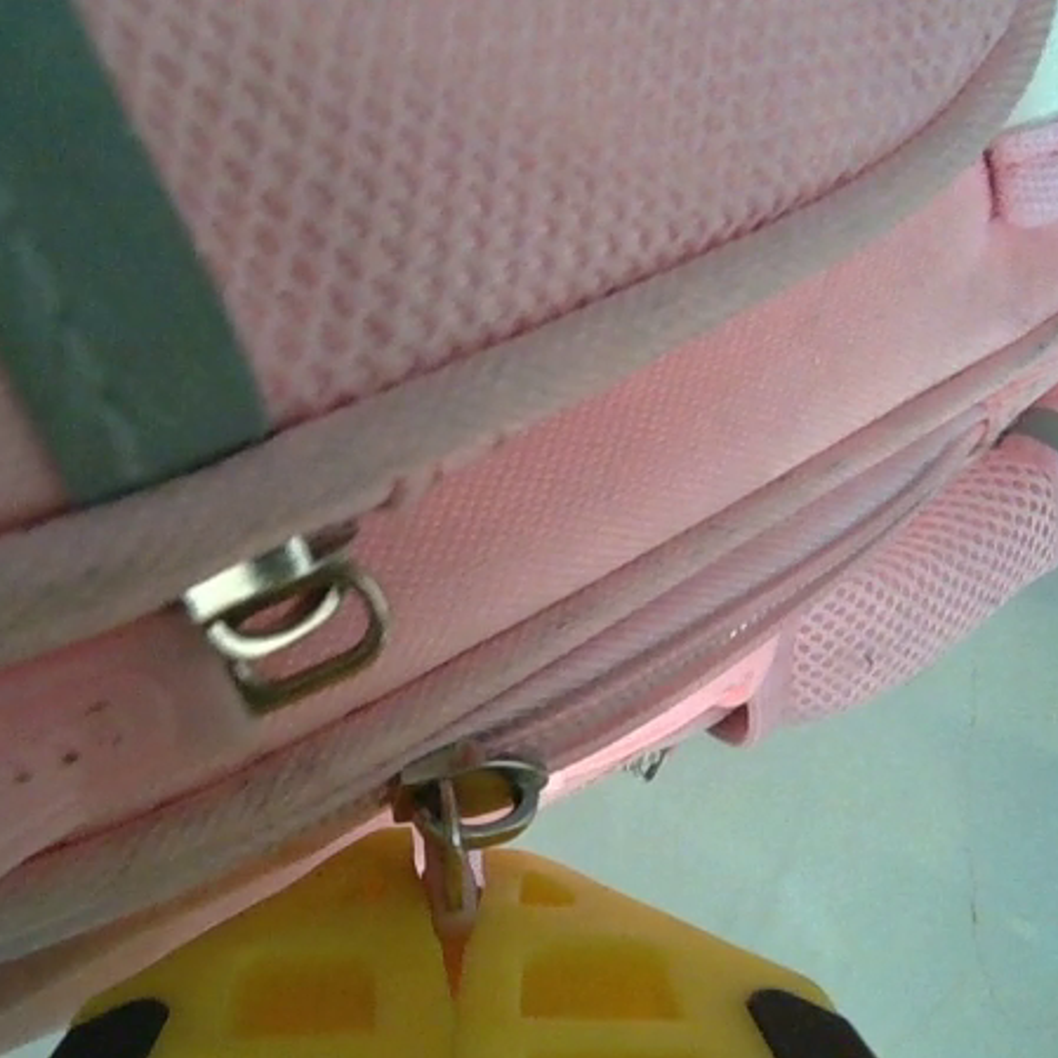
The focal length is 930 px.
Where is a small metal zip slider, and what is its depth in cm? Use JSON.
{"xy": [267, 602], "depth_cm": 7.1}
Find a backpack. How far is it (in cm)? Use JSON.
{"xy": [241, 406], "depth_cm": 6.4}
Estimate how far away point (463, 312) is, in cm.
6.9
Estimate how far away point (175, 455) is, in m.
0.063
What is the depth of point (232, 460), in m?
0.064
